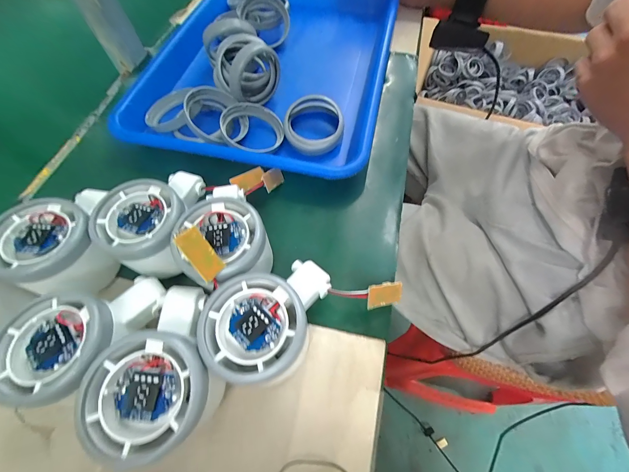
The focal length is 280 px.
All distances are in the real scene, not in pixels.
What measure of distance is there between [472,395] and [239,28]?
33.31 inches

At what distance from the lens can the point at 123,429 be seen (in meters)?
0.13

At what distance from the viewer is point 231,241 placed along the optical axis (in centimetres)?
18.5

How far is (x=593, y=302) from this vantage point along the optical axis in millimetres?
273

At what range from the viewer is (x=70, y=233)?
187mm

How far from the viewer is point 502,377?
0.41 meters

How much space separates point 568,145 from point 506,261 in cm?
17.0

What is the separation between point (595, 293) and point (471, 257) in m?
0.13

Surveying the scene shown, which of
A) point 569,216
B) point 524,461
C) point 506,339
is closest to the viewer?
point 569,216

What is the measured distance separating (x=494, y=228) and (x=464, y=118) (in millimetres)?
256

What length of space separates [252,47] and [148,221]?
0.20 metres

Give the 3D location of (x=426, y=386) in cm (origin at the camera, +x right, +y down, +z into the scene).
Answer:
(27.3, 36.8, 68.8)

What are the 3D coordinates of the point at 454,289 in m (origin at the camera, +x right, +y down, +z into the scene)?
(0.194, 0.074, 0.389)

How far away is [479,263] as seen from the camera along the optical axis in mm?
382

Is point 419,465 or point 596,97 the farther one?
point 419,465

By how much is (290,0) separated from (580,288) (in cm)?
51.5

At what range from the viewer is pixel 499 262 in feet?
1.15

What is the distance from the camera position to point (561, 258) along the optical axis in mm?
313

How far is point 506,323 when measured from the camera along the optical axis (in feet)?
1.13

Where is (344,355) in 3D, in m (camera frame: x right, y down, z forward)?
(0.020, 0.081, 0.190)

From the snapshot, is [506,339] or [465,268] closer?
[506,339]

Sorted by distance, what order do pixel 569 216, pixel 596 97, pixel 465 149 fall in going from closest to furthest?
1. pixel 596 97
2. pixel 569 216
3. pixel 465 149

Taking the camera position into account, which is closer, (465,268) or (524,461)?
(465,268)
